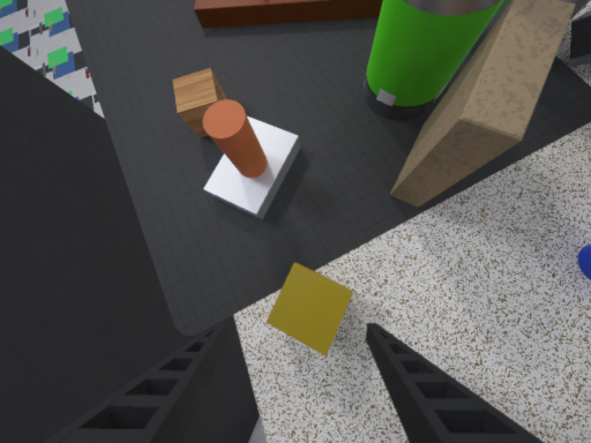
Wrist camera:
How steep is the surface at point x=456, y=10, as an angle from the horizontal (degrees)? 90
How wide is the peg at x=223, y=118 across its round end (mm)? 27
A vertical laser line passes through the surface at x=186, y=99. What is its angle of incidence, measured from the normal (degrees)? 0
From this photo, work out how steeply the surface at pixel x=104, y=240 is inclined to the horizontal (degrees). 90
